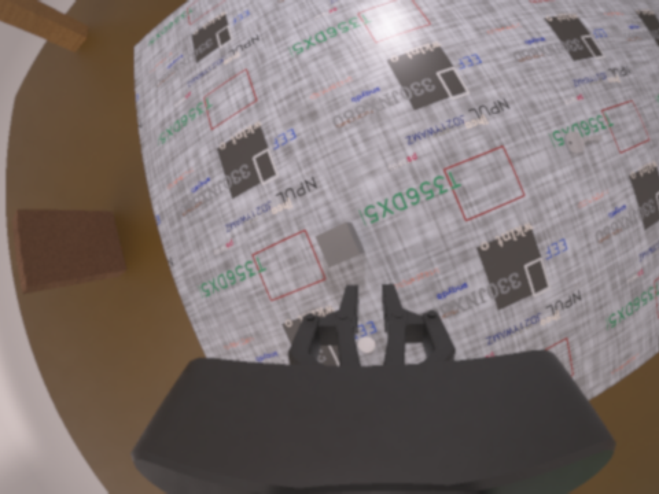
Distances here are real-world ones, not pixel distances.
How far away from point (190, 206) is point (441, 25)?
371mm

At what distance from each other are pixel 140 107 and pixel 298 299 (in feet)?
1.28

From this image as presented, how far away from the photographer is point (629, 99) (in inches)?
7.40

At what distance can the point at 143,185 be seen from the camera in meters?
1.35

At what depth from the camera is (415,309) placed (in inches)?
10.95

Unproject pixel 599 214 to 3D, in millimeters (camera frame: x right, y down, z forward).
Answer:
(287, -36, 217)

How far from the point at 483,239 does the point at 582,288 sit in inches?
5.27

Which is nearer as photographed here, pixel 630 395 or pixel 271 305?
pixel 271 305

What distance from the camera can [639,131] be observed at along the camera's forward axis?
0.619ft

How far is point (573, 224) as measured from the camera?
0.748ft

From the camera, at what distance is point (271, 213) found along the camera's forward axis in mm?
312

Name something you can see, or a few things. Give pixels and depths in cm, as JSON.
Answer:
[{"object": "block", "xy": [339, 243], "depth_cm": 26.2}, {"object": "key", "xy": [577, 142], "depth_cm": 21.6}, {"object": "coin", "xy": [367, 345], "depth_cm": 29.1}]

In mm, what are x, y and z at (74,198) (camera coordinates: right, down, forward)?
(-1907, -351, 1592)

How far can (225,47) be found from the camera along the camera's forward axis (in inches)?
12.64

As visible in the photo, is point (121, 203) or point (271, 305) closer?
point (271, 305)

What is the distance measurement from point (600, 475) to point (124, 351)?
3030mm

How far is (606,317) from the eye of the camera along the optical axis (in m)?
0.22
